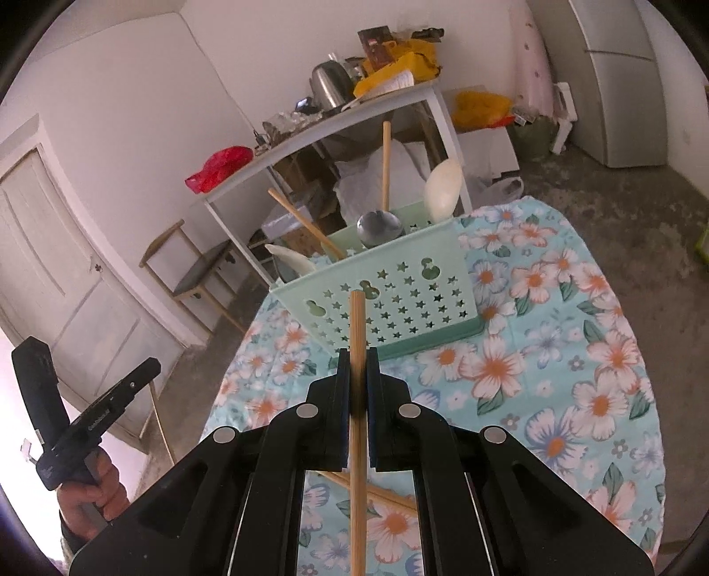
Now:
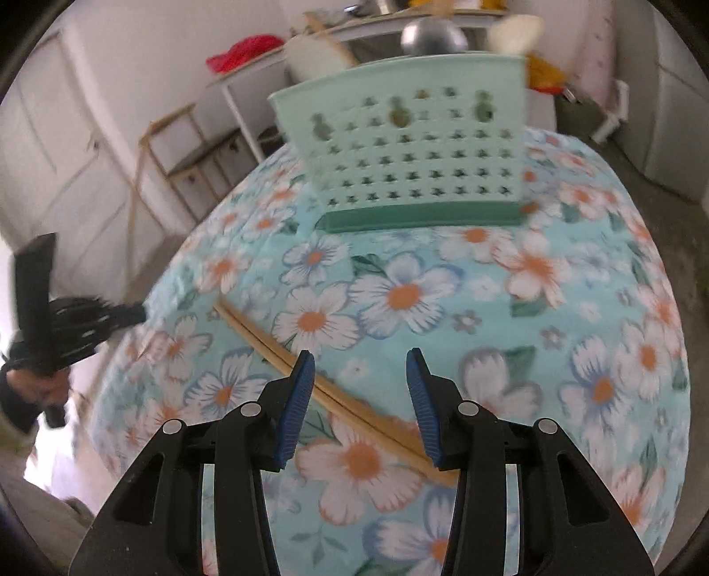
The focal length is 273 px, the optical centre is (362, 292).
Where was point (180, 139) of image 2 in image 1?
[177, 257]
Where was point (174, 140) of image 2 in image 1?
[172, 258]
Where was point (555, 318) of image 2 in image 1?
[513, 405]
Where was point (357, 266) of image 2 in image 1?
hidden
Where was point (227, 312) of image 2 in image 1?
hidden
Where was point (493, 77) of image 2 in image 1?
[431, 246]
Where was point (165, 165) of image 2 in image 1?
[169, 284]
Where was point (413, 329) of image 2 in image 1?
hidden
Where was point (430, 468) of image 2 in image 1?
hidden
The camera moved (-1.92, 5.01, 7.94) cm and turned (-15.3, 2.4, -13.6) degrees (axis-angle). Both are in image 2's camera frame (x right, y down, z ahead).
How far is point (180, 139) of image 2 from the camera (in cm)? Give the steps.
In image 1: (177, 257)
Lens distortion: too large to triangulate
Depth by eye ~ 113.8 cm
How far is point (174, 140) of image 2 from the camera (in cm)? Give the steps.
In image 1: (172, 258)
Lens distortion: too large to triangulate
Depth by eye ~ 110.4 cm
